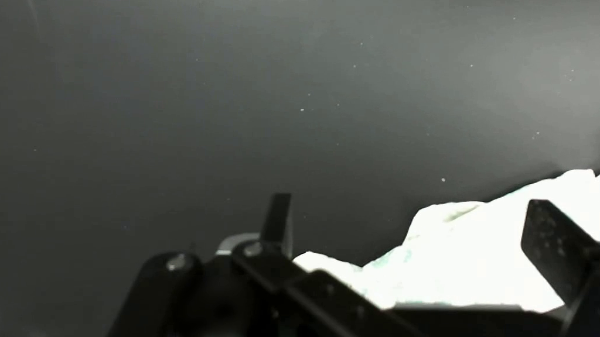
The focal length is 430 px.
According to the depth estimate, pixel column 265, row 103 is 14 inches from the camera.
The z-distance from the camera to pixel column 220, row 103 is 14 inches.
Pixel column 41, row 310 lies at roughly 16 inches from the camera.
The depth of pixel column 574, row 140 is 12 inches.
